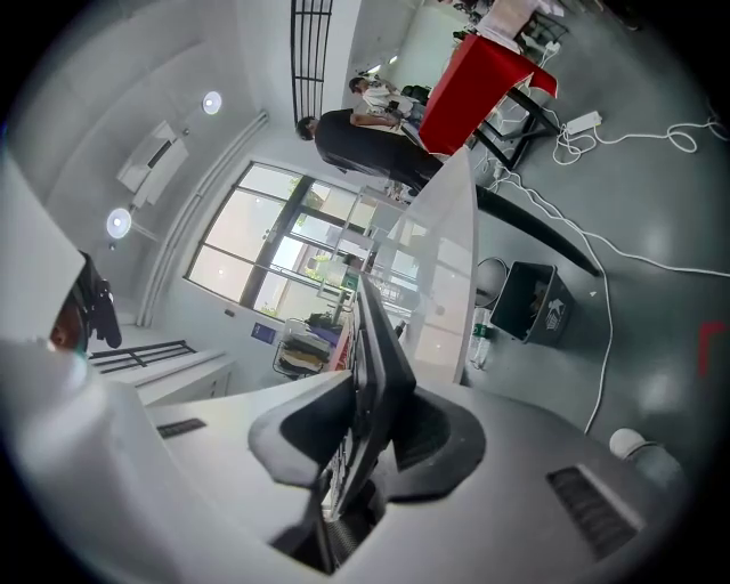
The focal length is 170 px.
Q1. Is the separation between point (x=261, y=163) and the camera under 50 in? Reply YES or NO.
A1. NO.

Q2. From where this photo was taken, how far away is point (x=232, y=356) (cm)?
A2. I'd estimate 277.5 cm.

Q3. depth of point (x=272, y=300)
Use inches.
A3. I'd estimate 130.7 in.

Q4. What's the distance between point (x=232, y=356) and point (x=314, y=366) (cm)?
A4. ~174.6 cm

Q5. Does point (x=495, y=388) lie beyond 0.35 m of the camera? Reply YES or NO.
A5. YES.

